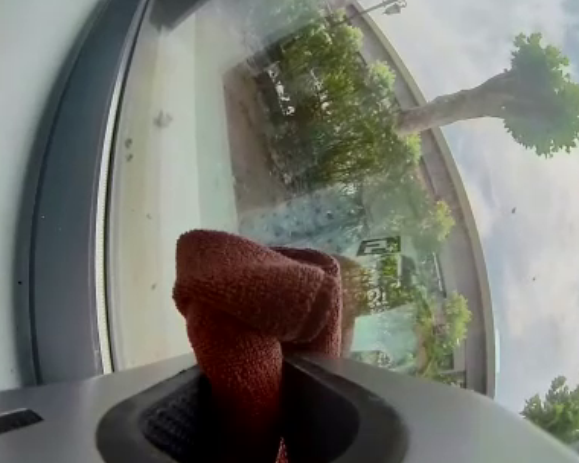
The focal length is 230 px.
Q1. Give the depth of the cloth at column 253, row 299 relative to the camera. I need it in m.
A1. 0.082

Q2. What's the depth of pixel column 127, row 224 in this frame, in m?
A2. 0.344

Q3. What's the z-distance of pixel column 253, row 296 from the camera, in m?
A3. 0.082

Q4. Depth difference? pixel column 200, row 197 vs. pixel column 271, row 271. I need it in m.
A4. 0.468

Q5. Pixel column 197, row 182: less than 0.34 metres from camera?
A5. no

Q6. i need the depth for pixel column 203, row 372
I need it in m.
A6. 0.075

Q7. depth from camera for pixel column 256, row 413
I need it in m.
A7. 0.075

